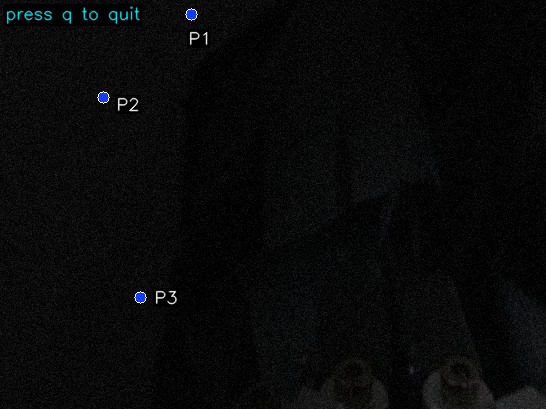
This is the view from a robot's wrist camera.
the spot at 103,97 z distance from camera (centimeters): 31
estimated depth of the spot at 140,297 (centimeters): 37
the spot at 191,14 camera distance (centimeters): 30
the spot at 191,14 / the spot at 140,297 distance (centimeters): 16
